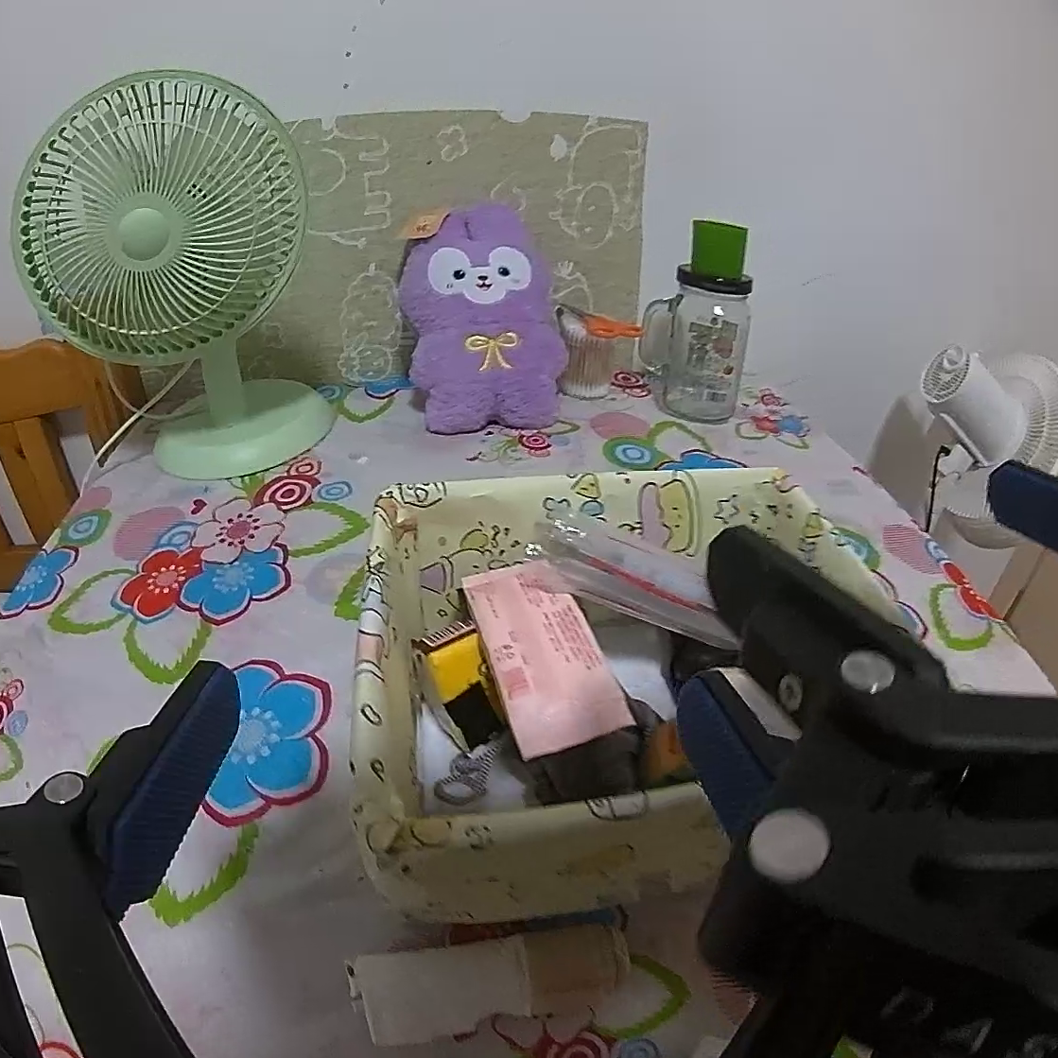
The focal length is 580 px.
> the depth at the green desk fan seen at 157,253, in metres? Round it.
0.31 metres.
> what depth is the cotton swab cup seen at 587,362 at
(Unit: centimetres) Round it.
54 centimetres.
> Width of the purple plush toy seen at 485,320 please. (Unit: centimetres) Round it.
13 centimetres.
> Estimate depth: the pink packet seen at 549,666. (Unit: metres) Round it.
0.20 metres.
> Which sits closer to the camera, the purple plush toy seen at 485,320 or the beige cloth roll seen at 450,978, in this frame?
The beige cloth roll.
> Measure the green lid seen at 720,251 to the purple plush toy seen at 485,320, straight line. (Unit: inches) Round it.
9 inches.
